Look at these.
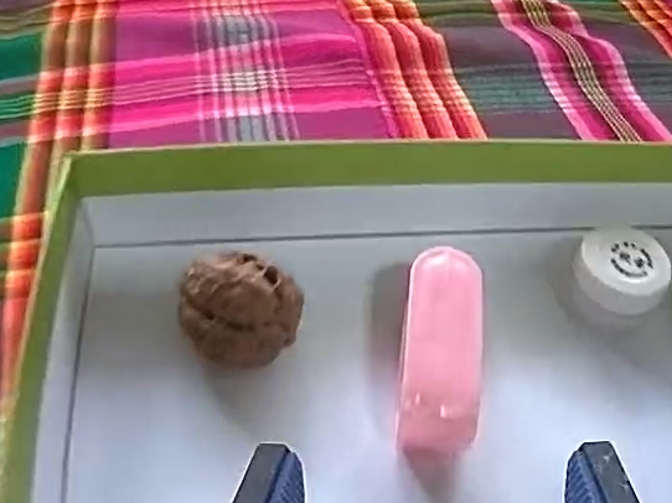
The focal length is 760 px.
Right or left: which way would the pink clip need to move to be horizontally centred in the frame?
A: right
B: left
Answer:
B
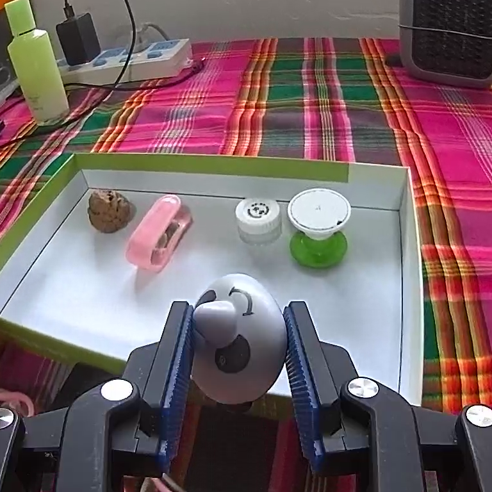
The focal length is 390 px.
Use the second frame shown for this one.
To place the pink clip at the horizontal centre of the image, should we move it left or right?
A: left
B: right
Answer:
B
